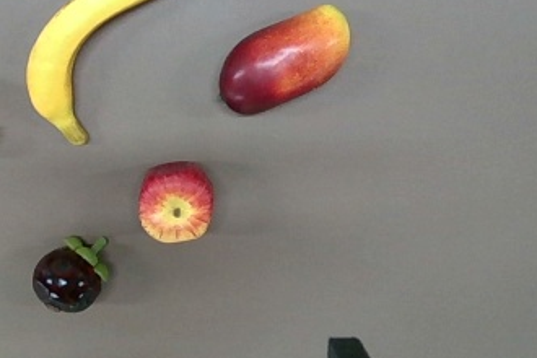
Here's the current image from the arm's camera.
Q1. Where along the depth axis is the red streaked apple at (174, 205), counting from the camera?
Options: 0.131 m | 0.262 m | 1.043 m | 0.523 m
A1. 0.523 m

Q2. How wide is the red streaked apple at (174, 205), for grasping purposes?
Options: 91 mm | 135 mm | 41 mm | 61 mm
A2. 61 mm

